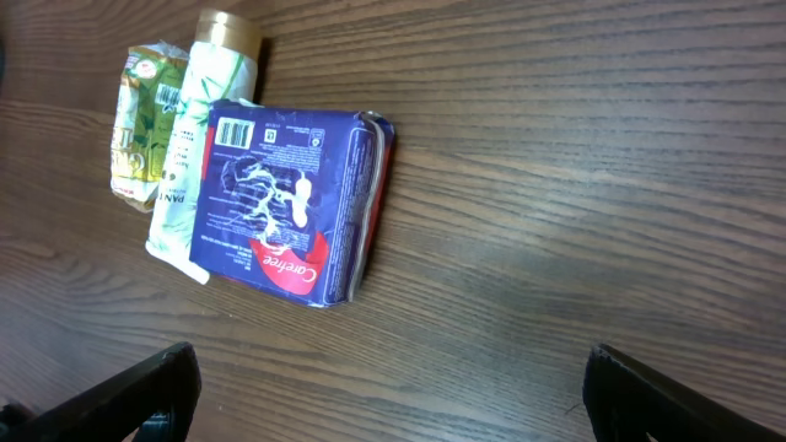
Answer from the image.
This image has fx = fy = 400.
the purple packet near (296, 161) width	12.4 centimetres
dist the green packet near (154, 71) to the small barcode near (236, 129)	11.5 centimetres
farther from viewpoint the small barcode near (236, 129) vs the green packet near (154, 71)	the green packet
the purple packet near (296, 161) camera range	24.7 centimetres
